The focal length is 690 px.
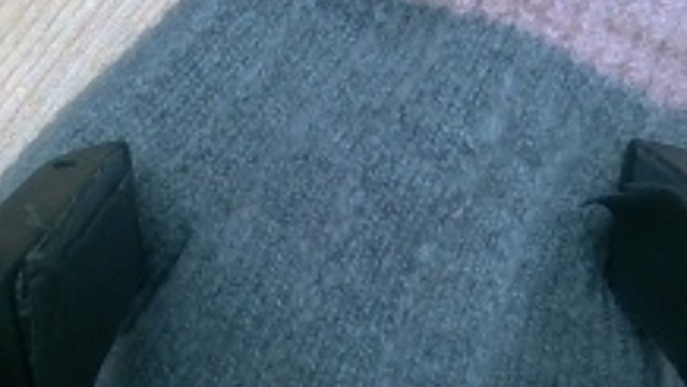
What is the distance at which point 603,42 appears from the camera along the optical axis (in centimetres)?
9.6

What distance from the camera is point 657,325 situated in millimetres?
84

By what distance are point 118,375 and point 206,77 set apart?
0.139 feet

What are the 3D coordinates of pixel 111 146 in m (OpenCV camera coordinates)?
(-0.030, -0.006, 0.089)

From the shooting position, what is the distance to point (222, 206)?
0.300 ft

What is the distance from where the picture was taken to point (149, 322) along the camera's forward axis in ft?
0.290

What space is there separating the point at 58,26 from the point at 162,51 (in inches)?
1.46

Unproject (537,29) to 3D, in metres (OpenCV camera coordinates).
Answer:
(0.026, -0.022, 0.093)

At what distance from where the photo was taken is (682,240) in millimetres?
78

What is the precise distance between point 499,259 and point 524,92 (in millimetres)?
23

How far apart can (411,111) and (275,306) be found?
32 mm

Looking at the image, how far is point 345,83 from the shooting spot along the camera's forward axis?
9.5 cm

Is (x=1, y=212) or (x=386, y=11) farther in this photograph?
(x=386, y=11)

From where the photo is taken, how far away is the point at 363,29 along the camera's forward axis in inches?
3.78

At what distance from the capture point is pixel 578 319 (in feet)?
0.298

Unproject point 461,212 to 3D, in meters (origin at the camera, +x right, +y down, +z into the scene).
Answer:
(0.015, 0.003, 0.091)

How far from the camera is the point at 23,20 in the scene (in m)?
0.125

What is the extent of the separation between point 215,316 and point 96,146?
2.8 centimetres

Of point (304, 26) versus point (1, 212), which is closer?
point (1, 212)
